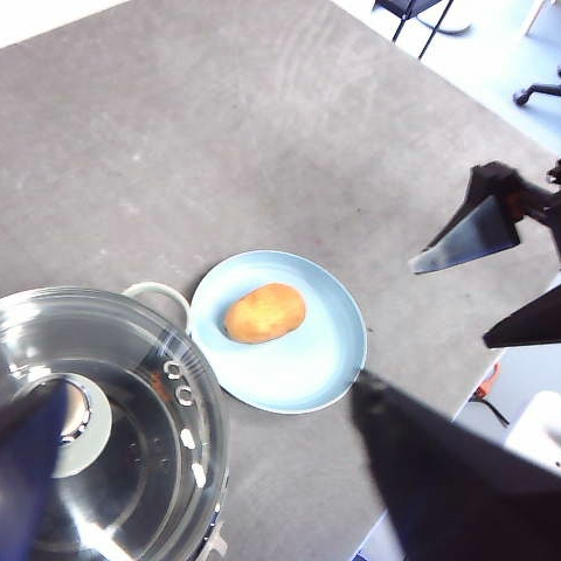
Input: If the image were mirrored left-to-right, which side would the lid be on relative to the potato, left or right? Return JSON.
Output: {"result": "right"}
Input: In pixel coordinates where y counts downward from the top row, which of the potato or the lid has the larger y value? Return JSON.
Output: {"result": "the lid"}
Input: If you push the lid toward the centre of the photo, on which side of it are you, left or right? Return JSON.
Output: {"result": "left"}
